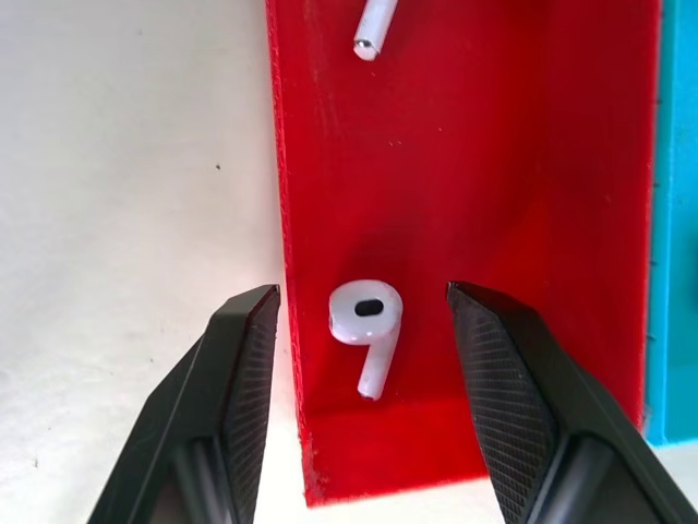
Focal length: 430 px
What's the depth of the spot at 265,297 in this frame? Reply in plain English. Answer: The spot at 265,297 appears at a camera distance of 3.4 inches.
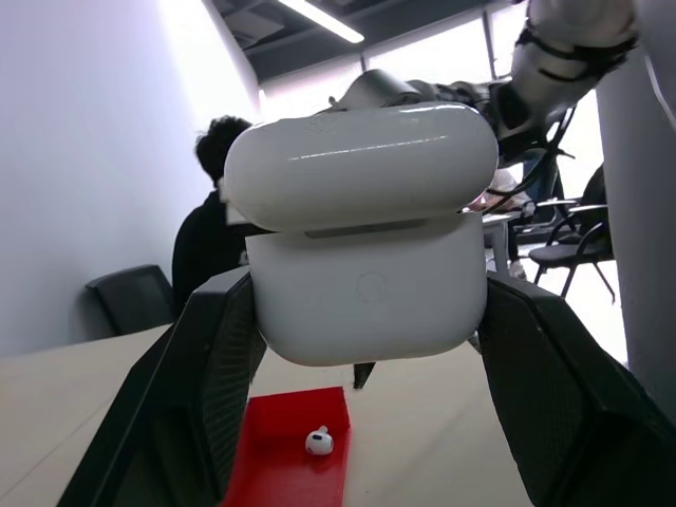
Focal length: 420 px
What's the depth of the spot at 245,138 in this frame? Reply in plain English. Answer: The spot at 245,138 appears at a camera distance of 3.1 inches.
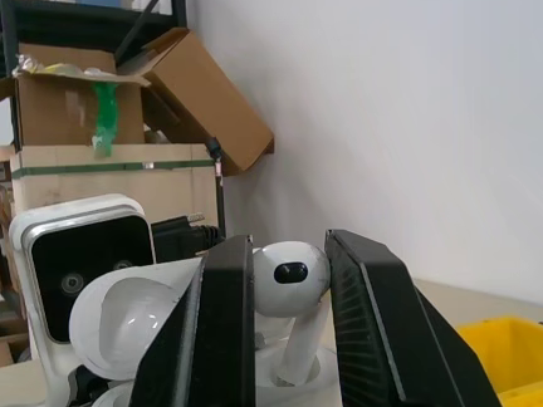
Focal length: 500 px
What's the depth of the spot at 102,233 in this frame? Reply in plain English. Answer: The spot at 102,233 appears at a camera distance of 6.8 inches.
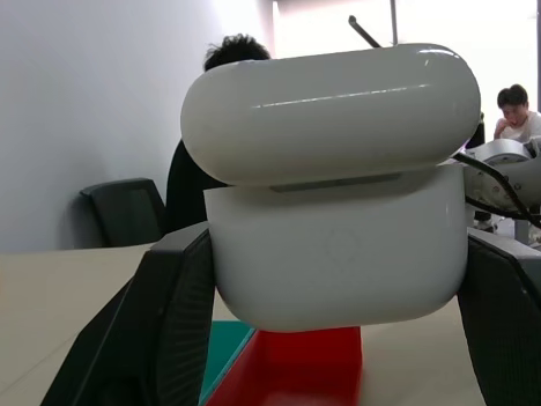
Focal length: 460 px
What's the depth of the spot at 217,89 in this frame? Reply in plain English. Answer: The spot at 217,89 appears at a camera distance of 3.0 inches.
